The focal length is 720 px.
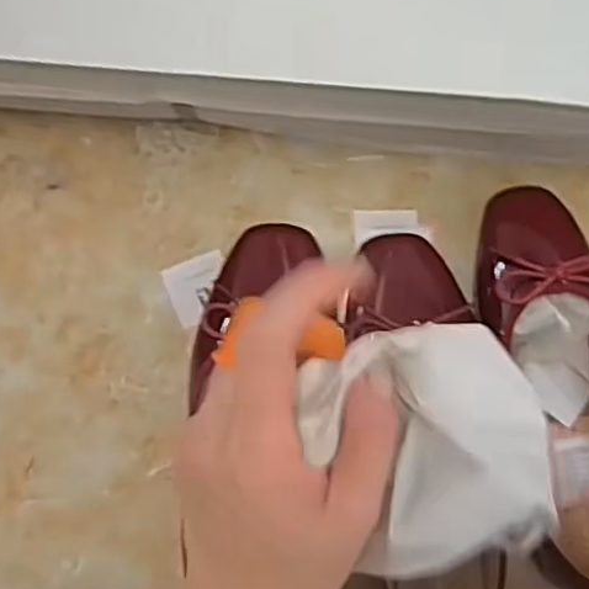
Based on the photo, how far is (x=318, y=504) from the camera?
24.1 cm

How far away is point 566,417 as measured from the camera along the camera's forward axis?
1.252 feet

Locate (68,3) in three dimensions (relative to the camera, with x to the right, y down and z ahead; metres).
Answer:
(-0.119, -0.155, 0.474)

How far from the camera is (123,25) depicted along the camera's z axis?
49.3 centimetres

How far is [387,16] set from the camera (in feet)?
1.688

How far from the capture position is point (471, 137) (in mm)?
453

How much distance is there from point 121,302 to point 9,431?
0.098 metres

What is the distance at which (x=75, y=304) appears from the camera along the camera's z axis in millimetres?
454

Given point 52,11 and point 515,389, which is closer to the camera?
point 515,389

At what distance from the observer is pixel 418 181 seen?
0.452 meters

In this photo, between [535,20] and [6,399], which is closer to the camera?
[6,399]

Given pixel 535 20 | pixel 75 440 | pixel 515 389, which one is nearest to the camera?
pixel 515 389

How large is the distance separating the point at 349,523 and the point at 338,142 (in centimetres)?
27.2

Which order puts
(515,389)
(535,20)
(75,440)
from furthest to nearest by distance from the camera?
(535,20)
(75,440)
(515,389)

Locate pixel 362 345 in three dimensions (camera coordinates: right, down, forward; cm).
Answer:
(2.4, 1.8, 25.3)

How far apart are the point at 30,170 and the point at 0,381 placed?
4.81 inches

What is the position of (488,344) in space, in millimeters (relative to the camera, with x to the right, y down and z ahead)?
(73, 19, 267)

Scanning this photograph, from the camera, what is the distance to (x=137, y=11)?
49.5 centimetres

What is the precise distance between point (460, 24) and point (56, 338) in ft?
1.069

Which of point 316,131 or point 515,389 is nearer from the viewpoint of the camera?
point 515,389

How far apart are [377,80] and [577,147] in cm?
15.1

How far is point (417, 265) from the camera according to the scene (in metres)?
0.411
